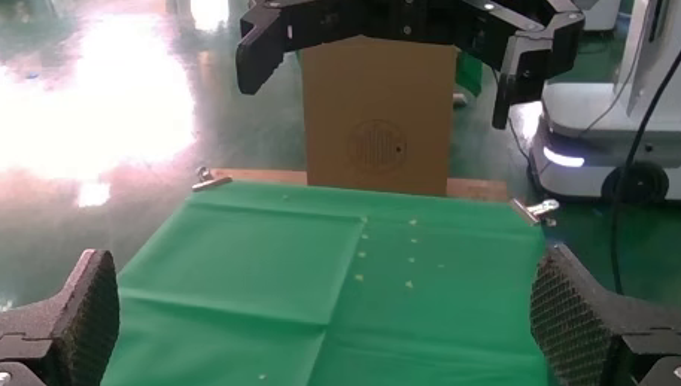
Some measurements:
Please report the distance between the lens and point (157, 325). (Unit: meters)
Around 0.852 meters.
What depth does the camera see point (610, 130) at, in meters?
Approximately 2.447 meters.
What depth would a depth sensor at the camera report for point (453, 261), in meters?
Around 1.010 meters.
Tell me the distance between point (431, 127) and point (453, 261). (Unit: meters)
They're about 1.007 meters apart.
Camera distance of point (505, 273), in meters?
Close to 0.982 meters.
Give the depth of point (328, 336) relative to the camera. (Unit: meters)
Roughly 0.847 meters from the viewpoint.
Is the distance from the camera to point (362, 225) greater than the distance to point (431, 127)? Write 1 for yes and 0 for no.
0
